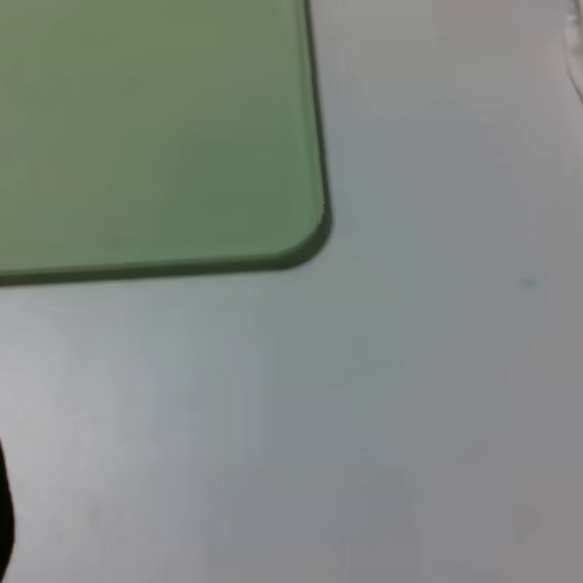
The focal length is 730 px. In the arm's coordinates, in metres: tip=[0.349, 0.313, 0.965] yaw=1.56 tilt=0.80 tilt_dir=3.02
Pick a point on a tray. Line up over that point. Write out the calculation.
Tray: pixel (108, 135)
Going straight down, the gripper lands at: (232, 556)
Gap right in the image: about -0.077 m
Gap up in the image: about 0.232 m
Image right, in the arm's axes = (cos(yaw), sin(yaw)) = (cos(1.56), sin(1.56)) = (0.011, 1.000)
Image up, in the arm's axes = (-sin(yaw), cos(yaw)) = (-1.000, 0.011)
Move = gap right * image right + gap up * image up = -0.077 * (0.011, 1.000) + 0.232 * (-1.000, 0.011) = (-0.233, -0.074) m
Goal = tip + move = (0.349, 0.313) + (-0.233, -0.074) = (0.116, 0.239) m
Distance to move = sqrt((-0.233)^2 + (-0.074)^2) = 0.244 m
Lined up before the move (within 0.02 m)? 0.244 >= 0.02, so no
